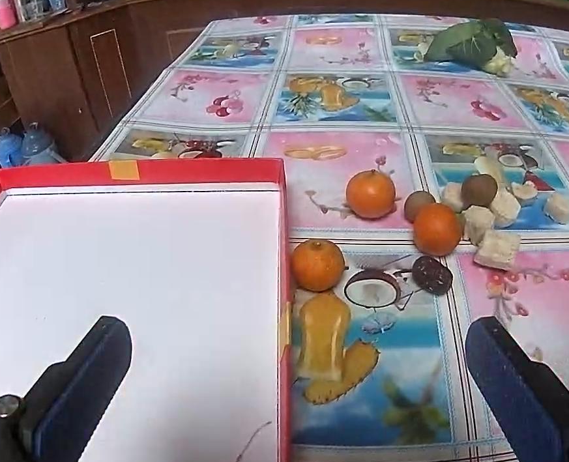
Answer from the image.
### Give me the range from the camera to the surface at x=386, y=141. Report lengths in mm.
~349 mm

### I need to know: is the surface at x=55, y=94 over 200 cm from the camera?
nope

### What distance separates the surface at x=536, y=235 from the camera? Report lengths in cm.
~25.3 cm

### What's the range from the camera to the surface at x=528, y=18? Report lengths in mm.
~1071 mm

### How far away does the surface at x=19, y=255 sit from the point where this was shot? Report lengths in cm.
~25.3 cm

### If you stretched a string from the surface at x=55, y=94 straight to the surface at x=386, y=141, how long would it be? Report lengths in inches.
~59.2 in

